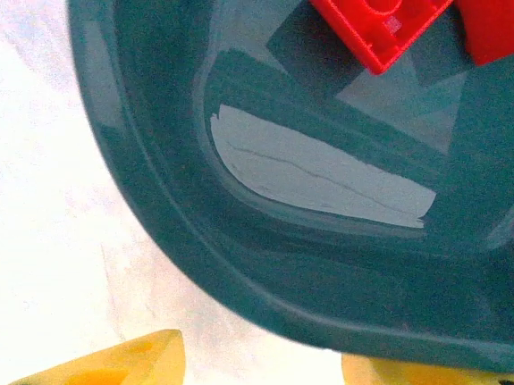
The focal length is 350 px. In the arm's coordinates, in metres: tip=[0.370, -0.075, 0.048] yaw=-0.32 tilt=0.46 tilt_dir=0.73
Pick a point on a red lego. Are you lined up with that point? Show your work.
Red lego: at (377, 29)
Going straight down, the gripper lands at: (242, 312)
Offset right in the image ≈ 0.031 m
Offset up in the image ≈ 0.084 m
Image right, in the arm's axes = (cos(yaw), sin(yaw)) = (cos(-0.32), sin(-0.32)) = (0.949, -0.315)
Image up, in the arm's axes = (-sin(yaw), cos(yaw)) = (0.315, 0.949)
Move = offset right × image right + offset up × image up = 0.031 × (0.949, -0.315) + 0.084 × (0.315, 0.949) = (0.056, 0.070) m
Goal = tip + move = (0.370, -0.075) + (0.056, 0.070) = (0.426, -0.005) m
Length of the move = √(0.056² + 0.070²) = 0.090 m
Lined up (within 0.02 m)? 0.090 ≥ 0.02, so no
